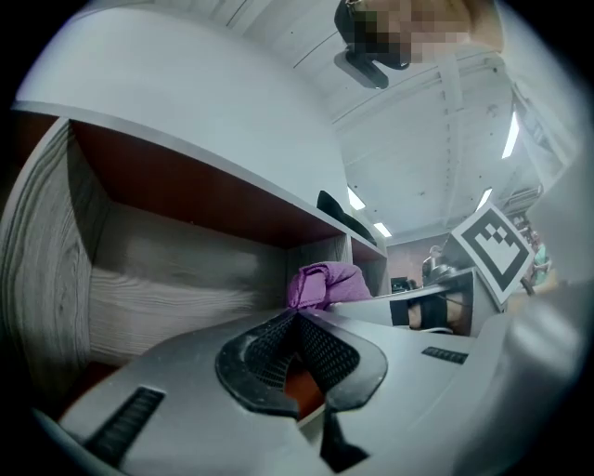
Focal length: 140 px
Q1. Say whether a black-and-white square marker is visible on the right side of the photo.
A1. Yes, it is.

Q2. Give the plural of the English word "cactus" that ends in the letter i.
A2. Cacti

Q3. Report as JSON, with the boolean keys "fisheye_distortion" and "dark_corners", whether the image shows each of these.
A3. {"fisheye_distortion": true, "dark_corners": true}

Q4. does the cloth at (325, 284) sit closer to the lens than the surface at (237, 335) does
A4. No

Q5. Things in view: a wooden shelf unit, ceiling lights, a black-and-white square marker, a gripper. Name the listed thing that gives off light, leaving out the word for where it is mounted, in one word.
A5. Lights

